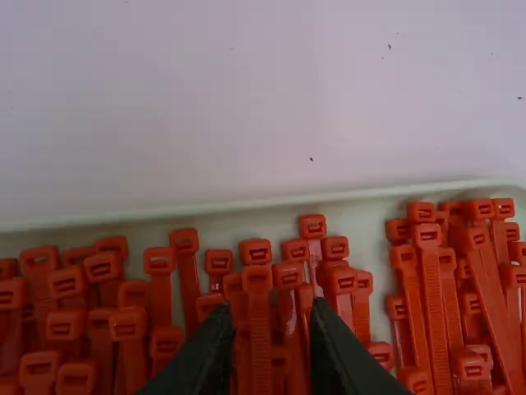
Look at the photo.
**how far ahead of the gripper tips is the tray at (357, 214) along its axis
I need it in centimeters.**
about 3.9 centimeters

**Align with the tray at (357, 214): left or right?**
right

